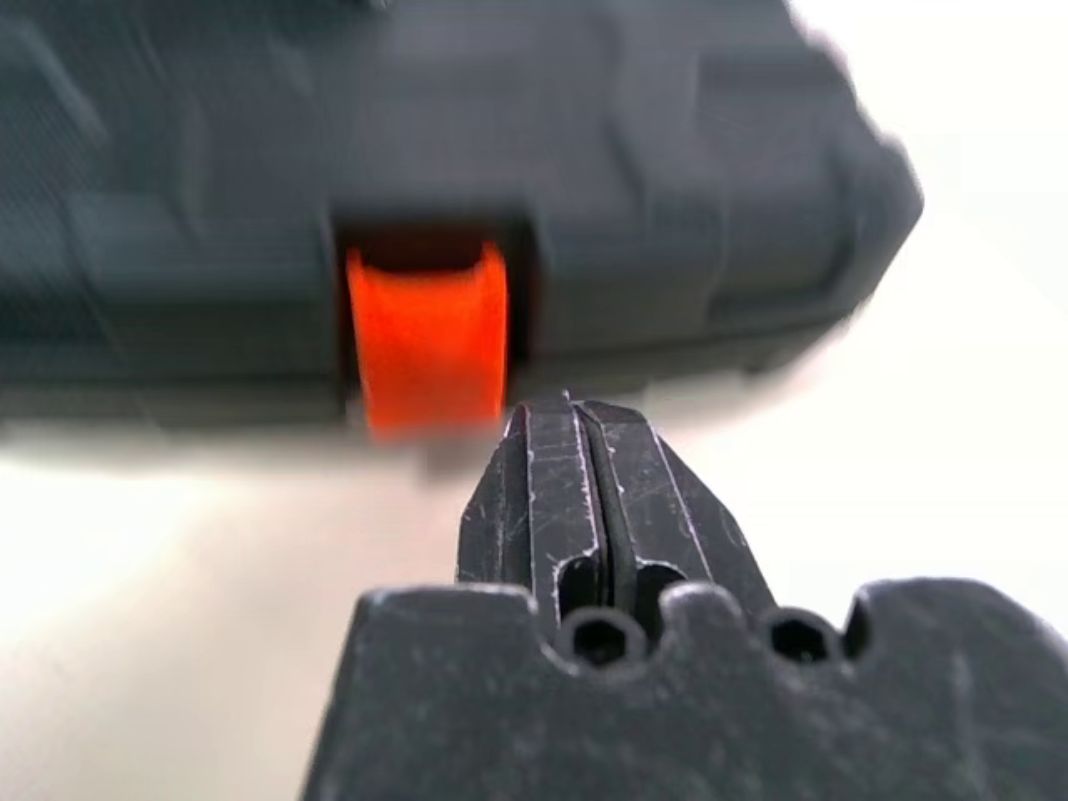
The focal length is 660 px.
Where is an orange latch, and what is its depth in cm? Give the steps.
Position in the image: (431, 332)
Edge pixels: (427, 274), (440, 425)
Size in the image = sqrt((440 - 427)**2 + (425 - 274)**2) = 152 px
Real size ~ 2.9 cm
Distance from the camera = focal length * real size / size in the image = 660 * 2.9 / 152 = 12.6 cm
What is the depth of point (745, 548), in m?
0.066
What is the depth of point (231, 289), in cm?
10.8
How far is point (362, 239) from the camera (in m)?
0.116
